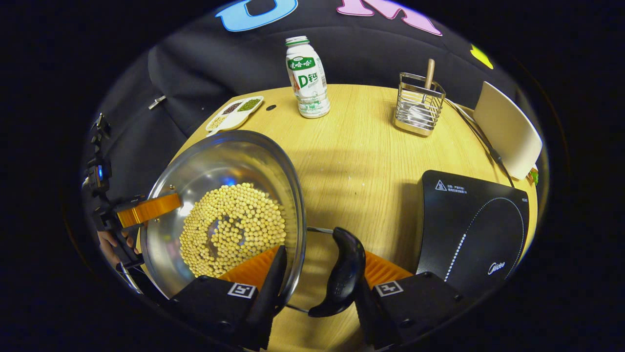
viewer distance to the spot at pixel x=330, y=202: 19.7 centimetres.
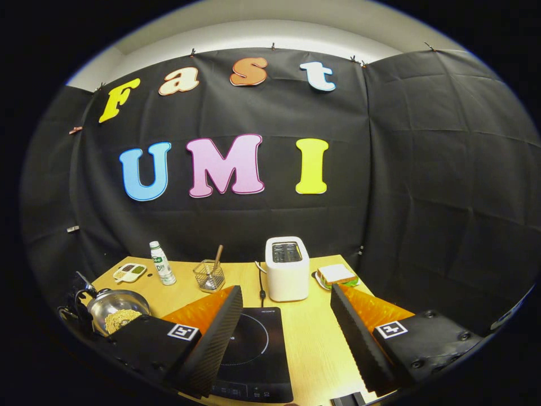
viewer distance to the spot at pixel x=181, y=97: 76.0 centimetres.
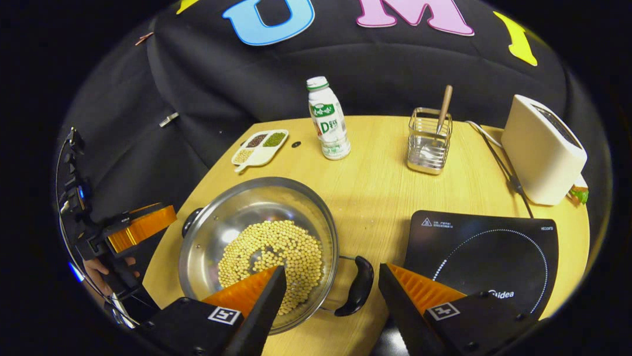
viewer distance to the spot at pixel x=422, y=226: 20.9 centimetres.
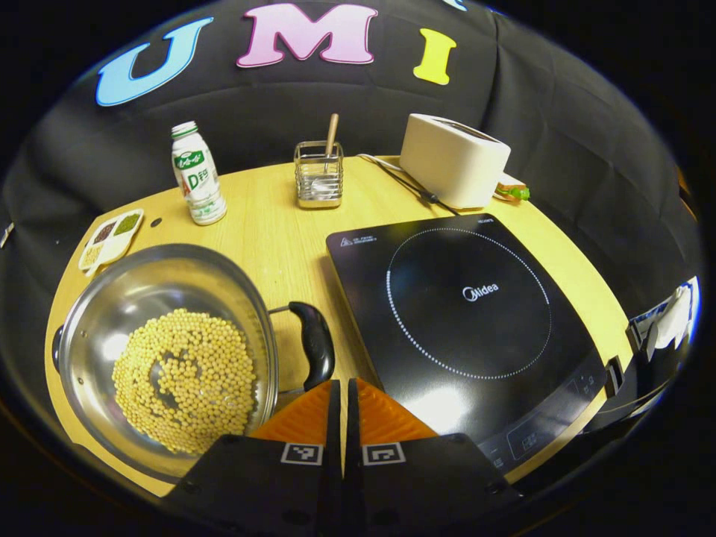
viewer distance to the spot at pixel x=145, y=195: 42.4 centimetres.
